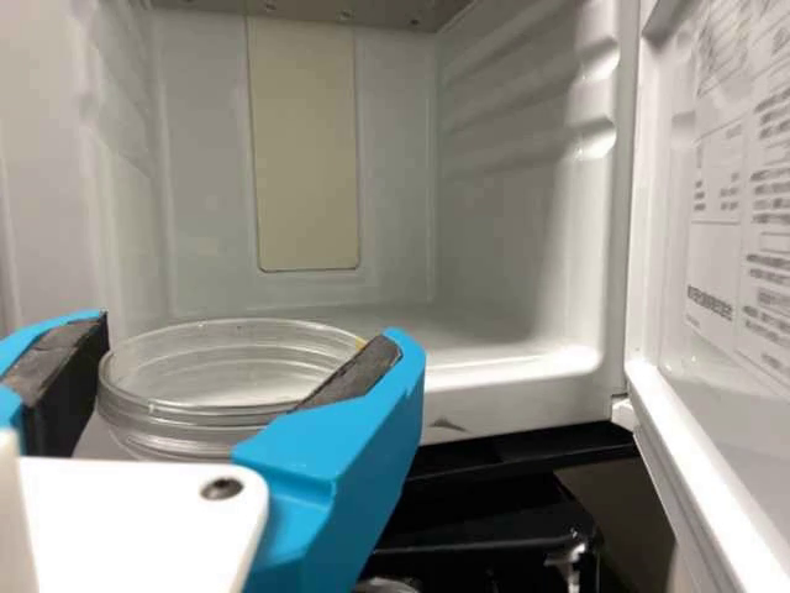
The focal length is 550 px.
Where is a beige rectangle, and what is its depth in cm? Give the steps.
Pixel: (300, 61)
Edge pixels: (254, 144), (356, 141)
Size in the image = √((356 − 254)² + (144 − 141)²) = 102 px
Actual size ≈ 9.5 cm
Distance from the camera = focal length × actual size / size in the image = 550 × 9.5 / 102 = 51.2 cm
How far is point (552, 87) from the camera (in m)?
0.364
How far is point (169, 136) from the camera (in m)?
0.500
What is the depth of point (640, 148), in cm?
29.2
